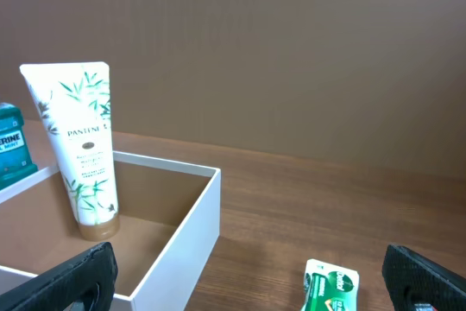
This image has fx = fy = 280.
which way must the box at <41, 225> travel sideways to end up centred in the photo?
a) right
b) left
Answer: a
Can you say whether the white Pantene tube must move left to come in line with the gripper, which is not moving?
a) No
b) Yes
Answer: a
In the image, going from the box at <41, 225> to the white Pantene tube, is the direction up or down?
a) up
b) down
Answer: a
